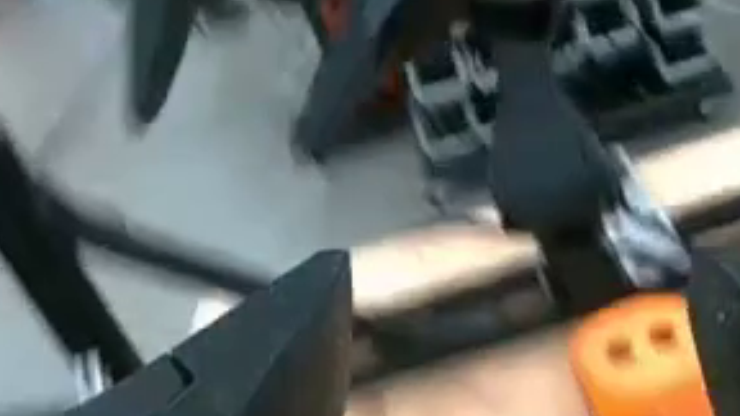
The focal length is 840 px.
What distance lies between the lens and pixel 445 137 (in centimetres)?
231.9

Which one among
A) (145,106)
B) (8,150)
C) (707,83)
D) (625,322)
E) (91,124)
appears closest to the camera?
(145,106)

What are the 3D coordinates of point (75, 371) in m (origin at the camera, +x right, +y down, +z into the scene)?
(-0.213, 0.117, 0.635)

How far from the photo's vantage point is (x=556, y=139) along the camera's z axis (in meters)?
0.569

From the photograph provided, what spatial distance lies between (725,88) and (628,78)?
0.284 metres

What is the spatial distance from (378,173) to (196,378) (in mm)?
2554

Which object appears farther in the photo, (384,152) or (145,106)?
(384,152)

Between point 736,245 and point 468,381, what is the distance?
23.0 cm

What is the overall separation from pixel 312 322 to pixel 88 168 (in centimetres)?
357.0

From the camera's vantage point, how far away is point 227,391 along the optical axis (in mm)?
69

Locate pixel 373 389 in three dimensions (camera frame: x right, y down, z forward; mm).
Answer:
(5, 140, 664)

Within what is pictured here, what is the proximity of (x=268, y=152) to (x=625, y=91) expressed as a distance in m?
1.324

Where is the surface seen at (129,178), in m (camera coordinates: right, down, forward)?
(-0.903, -0.119, 3.235)

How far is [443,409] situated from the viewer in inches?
24.41

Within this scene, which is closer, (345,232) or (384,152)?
(345,232)

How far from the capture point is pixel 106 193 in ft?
10.483

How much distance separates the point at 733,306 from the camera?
0.089 metres

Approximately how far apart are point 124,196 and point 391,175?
1105mm

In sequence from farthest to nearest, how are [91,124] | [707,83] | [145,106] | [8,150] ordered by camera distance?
[91,124]
[707,83]
[8,150]
[145,106]

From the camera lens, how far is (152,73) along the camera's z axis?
214 millimetres

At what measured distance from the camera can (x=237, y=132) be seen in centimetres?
325.7

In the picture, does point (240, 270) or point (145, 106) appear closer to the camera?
point (145, 106)

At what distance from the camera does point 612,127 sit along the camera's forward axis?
2.236 m
